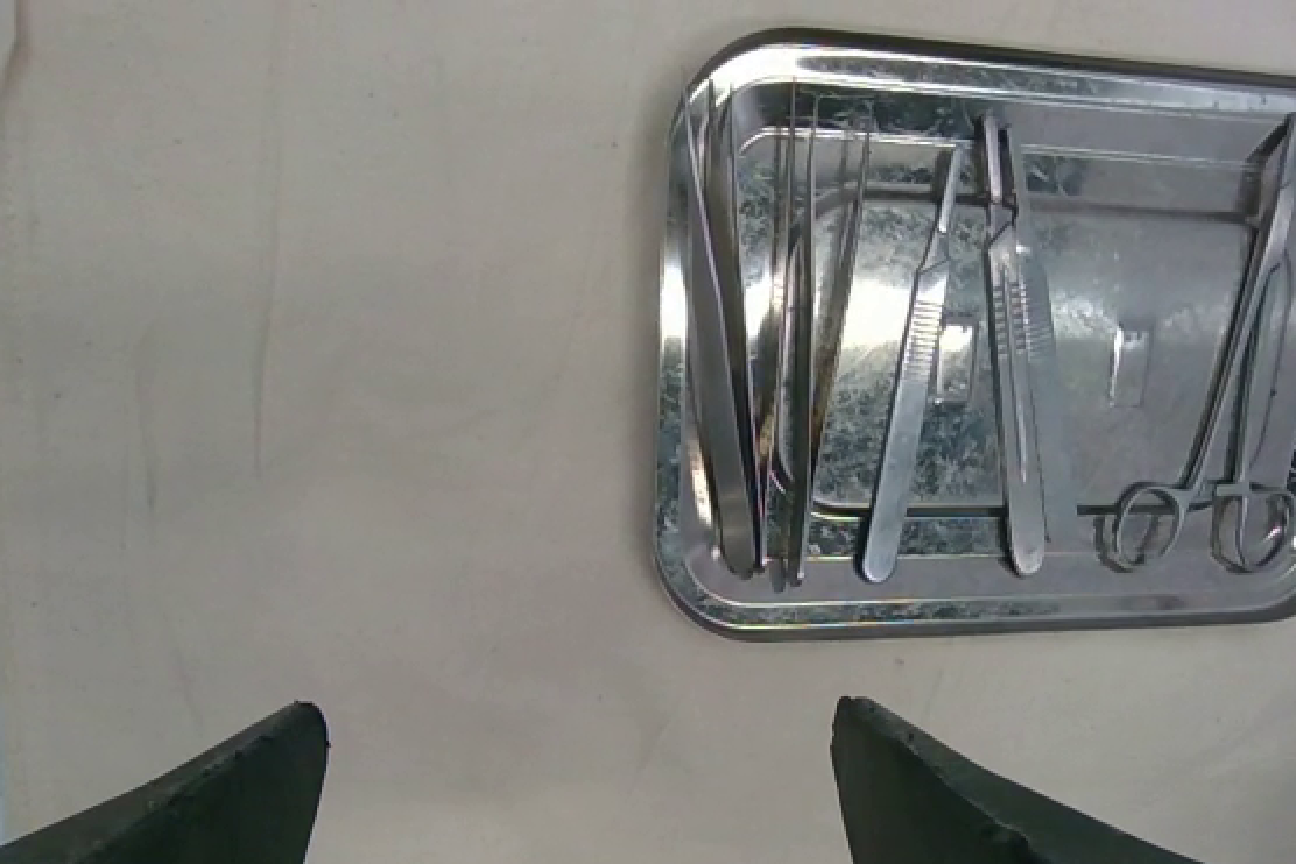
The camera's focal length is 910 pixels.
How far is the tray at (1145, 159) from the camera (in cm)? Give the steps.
Physical span: about 16.9 cm
Edges: (1004, 630), (1016, 55)
Span in pixels = sqrt((1016 - 1004)^2 + (630 - 55)^2) = 575 px
Depth = focal length * physical span / span in pixels = 910 * 16.9 / 575 = 26.7 cm
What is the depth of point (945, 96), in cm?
24.9
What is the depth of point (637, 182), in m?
0.24
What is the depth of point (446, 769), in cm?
27.3
